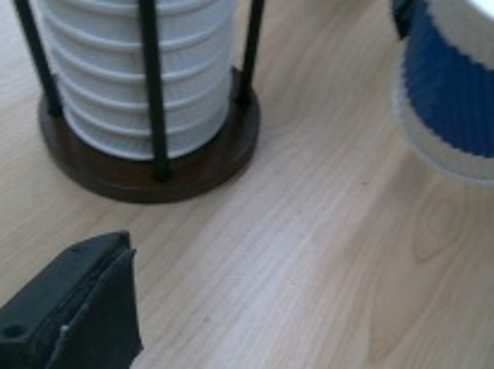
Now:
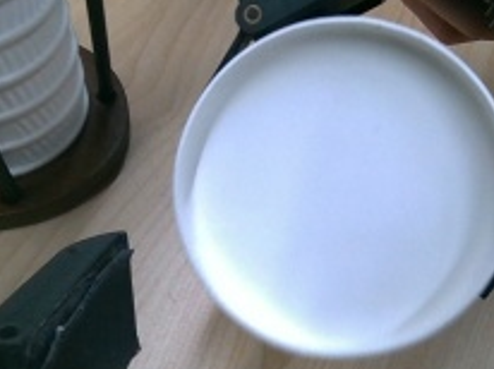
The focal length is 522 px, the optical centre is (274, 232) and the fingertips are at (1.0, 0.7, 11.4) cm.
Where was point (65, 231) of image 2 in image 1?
[200, 212]
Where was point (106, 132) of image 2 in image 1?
[241, 132]
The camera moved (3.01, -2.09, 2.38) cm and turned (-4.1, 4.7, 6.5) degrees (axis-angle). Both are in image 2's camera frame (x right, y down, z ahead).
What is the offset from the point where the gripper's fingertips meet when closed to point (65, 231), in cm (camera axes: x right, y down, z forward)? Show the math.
Same point in image 1: (200, 212)
Lens distortion: small
Corrected for the turn = (200, 212) rotated by (4.1, -4.7, -6.5) degrees = (151, 185)
Parallax in x = 151 - 65 = 86 px
Pixels from centre = 151 - 274 = -123 px
Depth = (focal length × move right - pixels from centre × move ahead) / parallax = (522 × 3.01 - (-123) × 2.38) / 86 = (1571.22 - (-292.74)) / 86 = 1863.96 / 86 = 21.7 cm
Right of the camera = (x - centre x) × depth / focal length = (65 - 274) × 21.7 / 522 = -8.7 cm
Down from the camera = (y - centre y) × depth / focal length = (231 - 232) × 21.7 / 522 = 0.0 cm
From the fingertips = (right, down, depth) - fingertips = (-8.7, 0.0, 21.7) - (1.0, 0.7, 11.4) = (-9.7, -0.7, 10.3) cm
Would the fingertips close on that exact spot? no
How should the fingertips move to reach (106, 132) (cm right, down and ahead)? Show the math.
Same point in image 1: (241, 132)
Lens distortion: small
Corrected for the turn = (241, 132) rotated by (4.1, -4.7, -6.5) degrees = (183, 99)
Parallax in x = 183 - 106 = 77 px
Pixels from centre = 183 - 274 = -91 px
Depth = (focal length × move right - pixels from centre × move ahead) / parallax = (522 × 3.01 - (-91) × 2.38) / 77 = (1571.22 - (-216.58)) / 77 = 1787.8 / 77 = 23.2 cm
Right of the camera = (x - centre x) × depth / focal length = (106 - 274) × 23.2 / 522 = -7.5 cm
Down from the camera = (y - centre y) × depth / focal length = (132 - 232) × 23.2 / 522 = -4.4 cm
From the fingertips = (right, down, depth) - fingertips = (-7.5, -4.4, 23.2) - (1.0, 0.7, 11.4) = (-8.5, -5.1, 11.8) cm
Would the fingertips close on that exact spot? no
